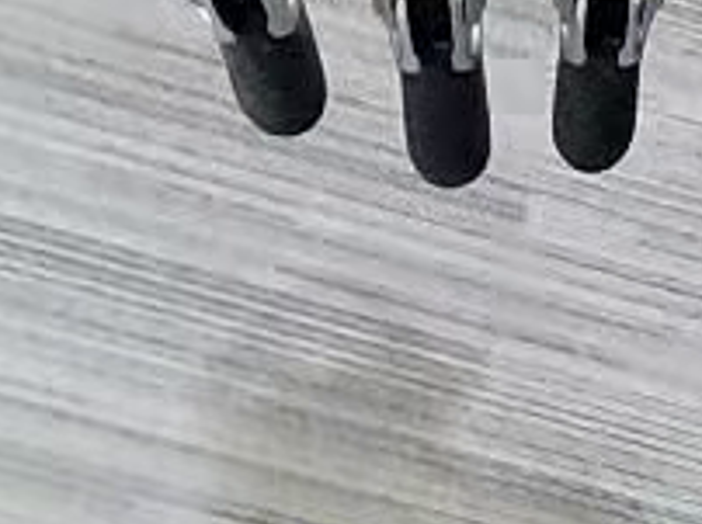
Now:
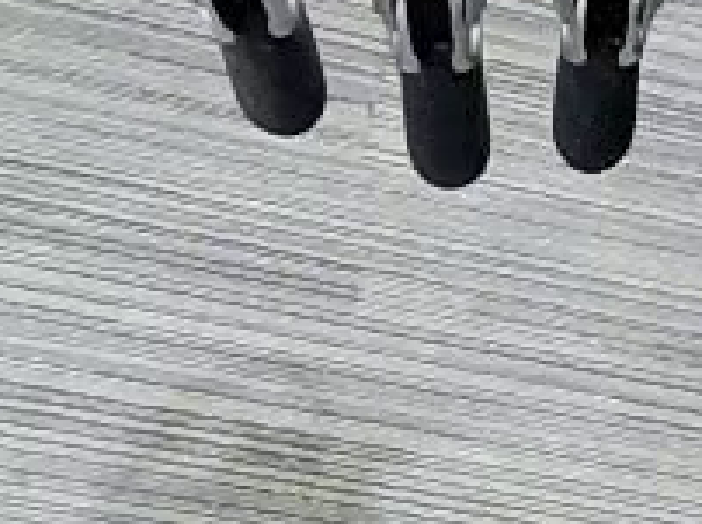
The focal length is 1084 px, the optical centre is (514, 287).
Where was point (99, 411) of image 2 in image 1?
[281, 306]
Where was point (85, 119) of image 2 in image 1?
hidden
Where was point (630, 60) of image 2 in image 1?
on the gripper
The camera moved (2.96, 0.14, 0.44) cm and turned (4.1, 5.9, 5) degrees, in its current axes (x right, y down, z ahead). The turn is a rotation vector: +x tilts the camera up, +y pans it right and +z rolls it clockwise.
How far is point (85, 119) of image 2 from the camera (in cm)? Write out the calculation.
In image 1: hidden, so can't triangulate
Estimated depth ≈ 56.6 cm
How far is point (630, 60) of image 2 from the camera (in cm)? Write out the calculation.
In image 1: it moves with the camera, so can't triangulate
Estimated depth ≈ 17.2 cm
